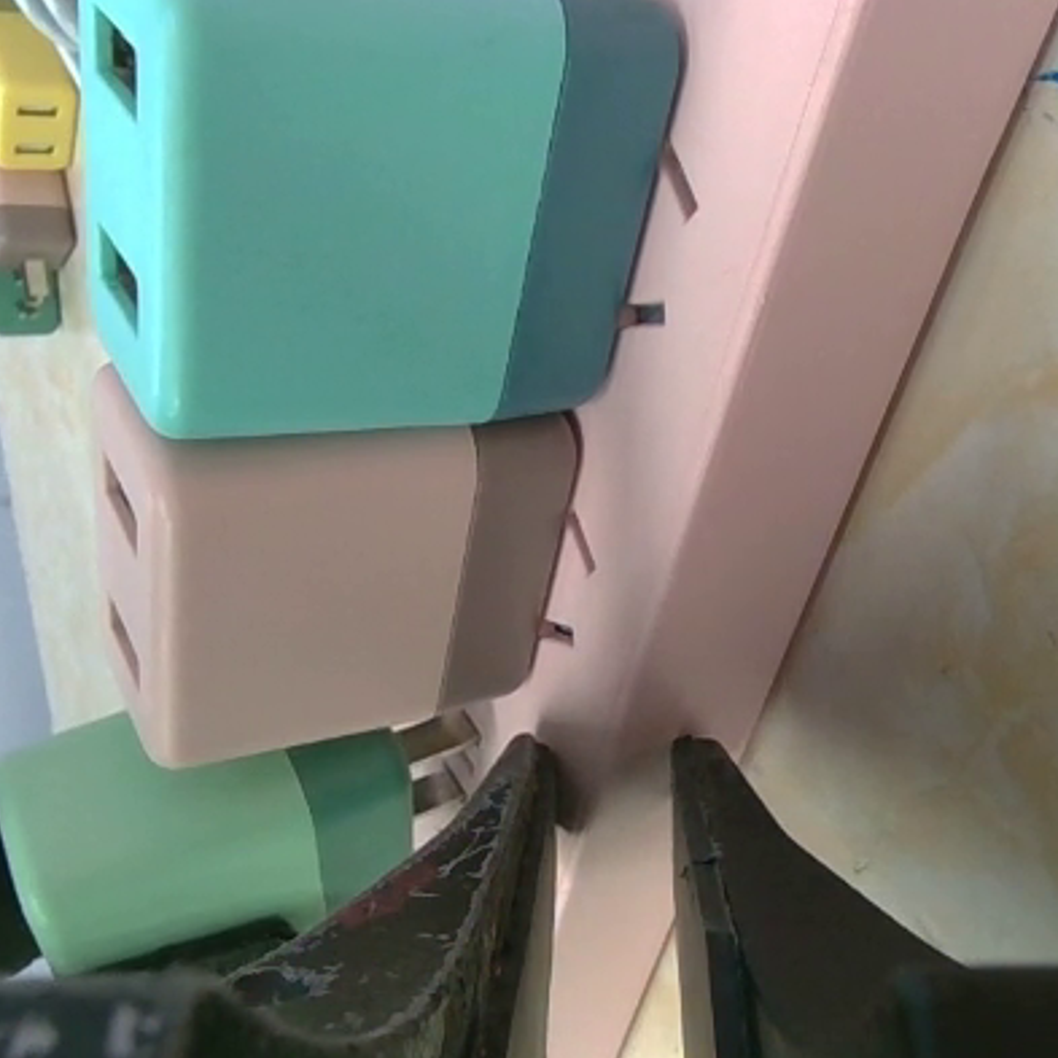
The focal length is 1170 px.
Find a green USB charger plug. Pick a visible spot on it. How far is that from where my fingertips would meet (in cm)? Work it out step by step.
Where the fingertips would meet: at (626, 758), depth: about 14.9 cm
Green USB charger plug: at (189, 846), depth: about 13.7 cm
Ahead = object depth - fingertip depth = 13.7 - 14.9 = -1.2 cm
Right of the fingertips: about -5.1 cm
Down from the fingertips: about 0.9 cm
Total distance = sqrt(ahead^2 + right^2 + down^2) = sqrt((-1.2)^2 + (-5.1)^2 + 0.9^2) = 5.3 cm
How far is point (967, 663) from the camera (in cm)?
12.7
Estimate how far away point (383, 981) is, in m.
0.07
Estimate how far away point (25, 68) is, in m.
0.38
